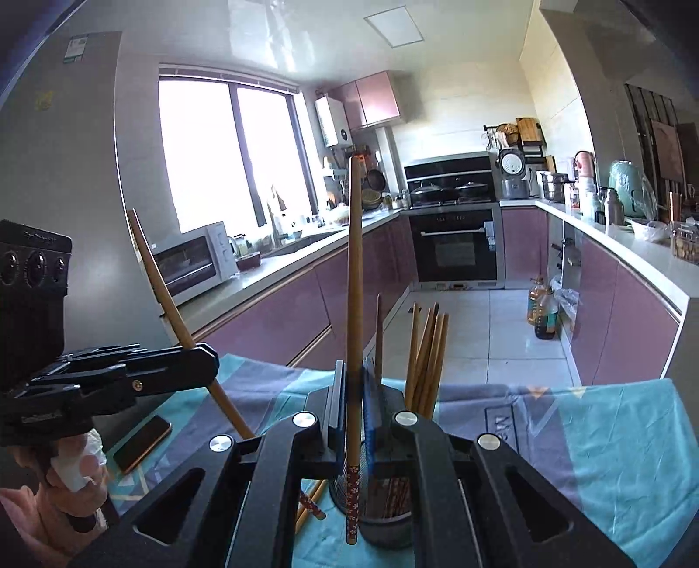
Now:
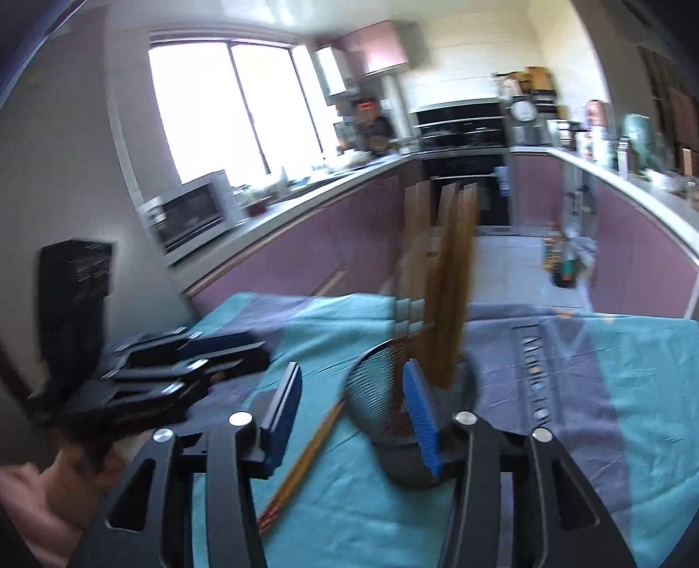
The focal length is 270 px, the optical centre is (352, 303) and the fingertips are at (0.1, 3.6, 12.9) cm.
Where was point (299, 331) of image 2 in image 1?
[291, 404]
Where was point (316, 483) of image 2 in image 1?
[307, 541]
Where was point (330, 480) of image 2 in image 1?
[318, 539]
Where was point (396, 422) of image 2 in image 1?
[375, 509]
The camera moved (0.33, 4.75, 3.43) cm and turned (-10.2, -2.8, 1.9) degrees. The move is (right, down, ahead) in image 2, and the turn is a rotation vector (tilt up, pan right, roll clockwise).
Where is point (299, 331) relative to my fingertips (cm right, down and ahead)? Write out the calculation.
In image 1: (291, 404)
Lens distortion: too large to triangulate
Estimated depth ≈ 38.4 cm
Right of the camera ≈ -7.7 cm
Down from the camera ≈ 4.2 cm
Offset = (right, down, depth) - fingertips = (-7.7, 4.2, 38.4) - (0.1, 3.6, 12.9) = (-7.8, 0.6, 25.5) cm
Between the fingers? no
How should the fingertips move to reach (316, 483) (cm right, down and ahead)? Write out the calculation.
In image 1: (307, 541)
Lens distortion: too large to triangulate
Estimated depth ≈ 19.9 cm
Right of the camera ≈ -3.1 cm
Down from the camera ≈ 16.1 cm
Offset = (right, down, depth) - fingertips = (-3.1, 16.1, 19.9) - (0.1, 3.6, 12.9) = (-3.2, 12.5, 7.0) cm
Between the fingers? no
